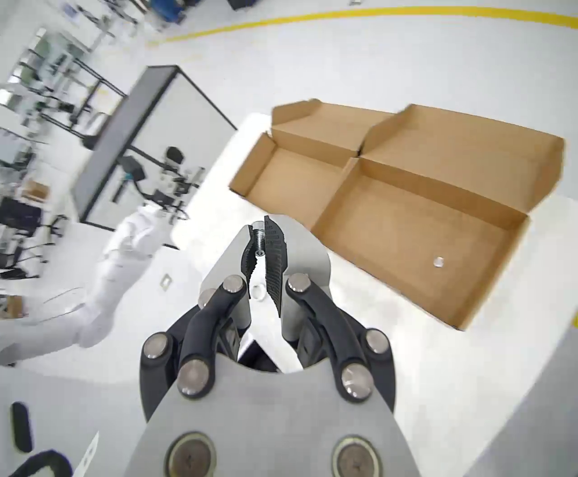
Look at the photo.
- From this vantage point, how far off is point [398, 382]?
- ~380 millimeters.
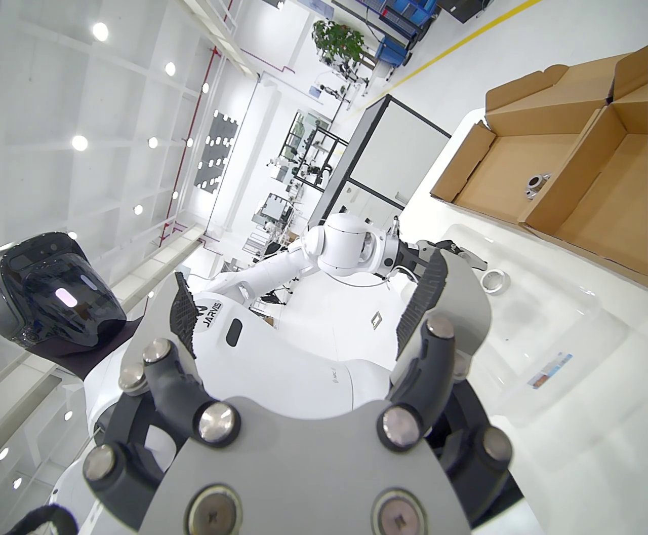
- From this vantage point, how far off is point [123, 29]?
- ~2885 millimeters.
